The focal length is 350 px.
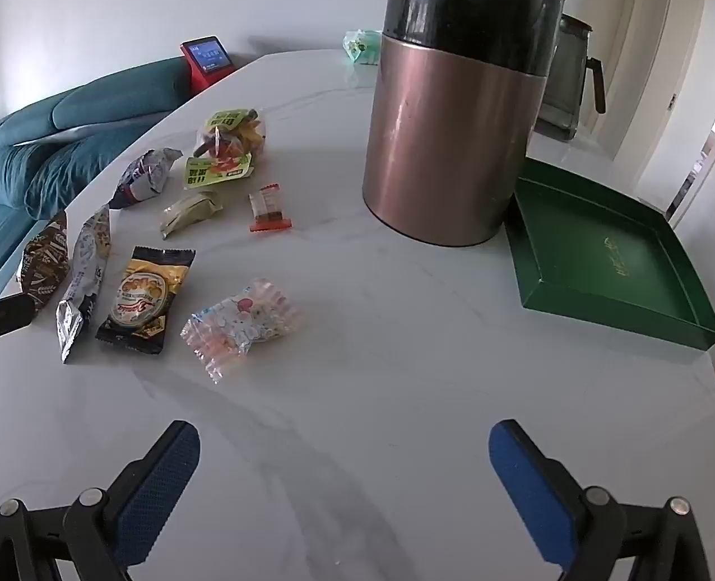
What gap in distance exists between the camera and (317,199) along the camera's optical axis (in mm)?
329

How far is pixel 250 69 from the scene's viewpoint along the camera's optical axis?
65.5 cm

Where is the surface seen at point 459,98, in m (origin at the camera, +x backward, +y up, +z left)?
(-0.202, 0.131, -0.069)

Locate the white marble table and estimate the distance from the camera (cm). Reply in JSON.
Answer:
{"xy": [411, 396], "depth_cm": 21.1}

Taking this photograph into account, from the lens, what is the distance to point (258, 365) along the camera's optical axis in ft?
0.710

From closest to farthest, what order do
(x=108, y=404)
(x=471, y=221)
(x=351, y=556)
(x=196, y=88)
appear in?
(x=351, y=556) → (x=108, y=404) → (x=471, y=221) → (x=196, y=88)

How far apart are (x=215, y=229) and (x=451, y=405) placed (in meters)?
0.247

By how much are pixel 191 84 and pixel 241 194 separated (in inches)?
30.52

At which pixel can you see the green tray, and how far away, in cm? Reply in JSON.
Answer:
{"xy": [607, 261], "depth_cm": 31.2}

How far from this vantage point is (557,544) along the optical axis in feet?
0.179

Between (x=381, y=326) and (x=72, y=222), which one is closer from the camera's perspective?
(x=381, y=326)

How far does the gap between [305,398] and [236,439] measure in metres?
0.050

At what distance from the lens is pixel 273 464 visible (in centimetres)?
17.7

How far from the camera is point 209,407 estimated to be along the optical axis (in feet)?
0.638

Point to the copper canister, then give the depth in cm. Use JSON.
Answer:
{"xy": [445, 133], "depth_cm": 22.5}

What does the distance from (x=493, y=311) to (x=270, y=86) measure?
56.9 centimetres

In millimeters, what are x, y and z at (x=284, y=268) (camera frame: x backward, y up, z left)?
(-270, 18, 58)

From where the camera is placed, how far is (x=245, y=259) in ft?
0.899

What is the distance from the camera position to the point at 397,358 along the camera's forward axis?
228 millimetres

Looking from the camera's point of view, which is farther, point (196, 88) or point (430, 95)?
point (196, 88)
